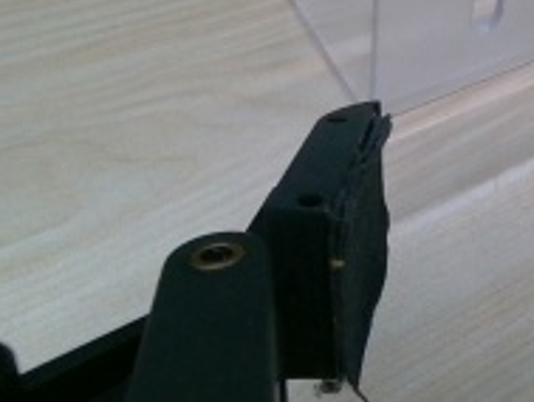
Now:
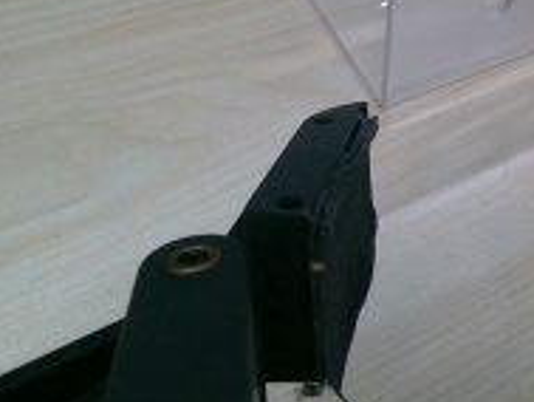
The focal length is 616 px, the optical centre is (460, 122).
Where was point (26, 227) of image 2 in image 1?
[8, 251]
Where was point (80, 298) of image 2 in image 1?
[61, 323]
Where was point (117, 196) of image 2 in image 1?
[100, 217]
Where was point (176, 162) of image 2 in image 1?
[161, 181]
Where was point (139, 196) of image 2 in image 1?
[123, 217]
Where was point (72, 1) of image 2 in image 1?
[56, 17]
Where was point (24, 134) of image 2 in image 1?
[6, 154]
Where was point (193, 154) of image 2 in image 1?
[178, 173]
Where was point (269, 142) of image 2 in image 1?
[256, 160]
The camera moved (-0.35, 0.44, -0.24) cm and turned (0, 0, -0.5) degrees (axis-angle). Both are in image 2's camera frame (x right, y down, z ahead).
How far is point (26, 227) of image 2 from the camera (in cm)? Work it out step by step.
In image 1: (8, 251)
Lens distortion: too large to triangulate
Depth by eye ≈ 15.6 cm
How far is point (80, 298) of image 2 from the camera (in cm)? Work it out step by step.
In image 1: (61, 323)
Lens distortion: small
Corrected for the turn = (61, 323) rotated by (0, 0, 0.5) degrees = (59, 320)
Disparity in y = 320 - 298 = 22 px
Pixels from centre = 320 - 122 = 198 px
Depth = (focal length * move down - pixels from centre * move ahead) / disparity = (616 * 0.44 - 198 * (-0.24)) / 22 = (271.04 - (-47.52)) / 22 = 318.56 / 22 = 14.5 cm
